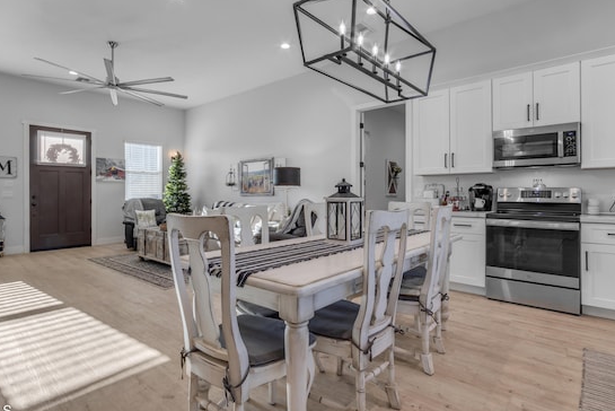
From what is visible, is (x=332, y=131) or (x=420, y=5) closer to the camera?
(x=420, y=5)

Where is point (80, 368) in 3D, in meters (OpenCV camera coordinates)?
(-1.47, 1.05, 2.28)

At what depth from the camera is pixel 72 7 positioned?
3.68 metres

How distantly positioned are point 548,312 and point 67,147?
7854 millimetres

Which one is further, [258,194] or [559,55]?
[258,194]

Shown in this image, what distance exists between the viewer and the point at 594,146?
3416mm

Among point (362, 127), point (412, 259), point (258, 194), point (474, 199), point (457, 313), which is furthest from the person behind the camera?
point (258, 194)

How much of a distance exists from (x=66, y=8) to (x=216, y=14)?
1.63 m

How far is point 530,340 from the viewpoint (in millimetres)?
2835

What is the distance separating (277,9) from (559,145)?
10.6ft

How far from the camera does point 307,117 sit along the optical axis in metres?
5.88

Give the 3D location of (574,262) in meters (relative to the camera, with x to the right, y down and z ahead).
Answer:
(2.42, 0.51, 3.35)

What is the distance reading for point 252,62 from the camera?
5.43 m

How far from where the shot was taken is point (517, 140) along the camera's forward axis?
3764mm

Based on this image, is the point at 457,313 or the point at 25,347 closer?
the point at 25,347

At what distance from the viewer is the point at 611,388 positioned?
218 centimetres

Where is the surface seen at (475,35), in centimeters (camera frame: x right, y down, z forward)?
(198, -201, 420)

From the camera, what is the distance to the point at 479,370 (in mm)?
2347

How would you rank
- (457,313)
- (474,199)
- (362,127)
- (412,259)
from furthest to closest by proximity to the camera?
(362,127) → (474,199) → (457,313) → (412,259)

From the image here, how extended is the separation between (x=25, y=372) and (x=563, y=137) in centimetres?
477

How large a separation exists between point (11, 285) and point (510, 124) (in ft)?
19.8

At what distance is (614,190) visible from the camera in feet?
11.5

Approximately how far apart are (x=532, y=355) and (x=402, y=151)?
5183 millimetres
